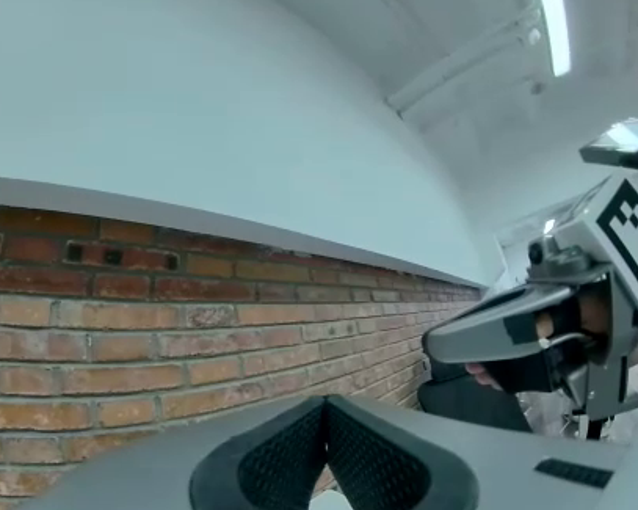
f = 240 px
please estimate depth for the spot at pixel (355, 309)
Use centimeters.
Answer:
about 78.1 cm
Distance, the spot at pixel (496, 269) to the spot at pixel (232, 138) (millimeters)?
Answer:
about 3183 mm
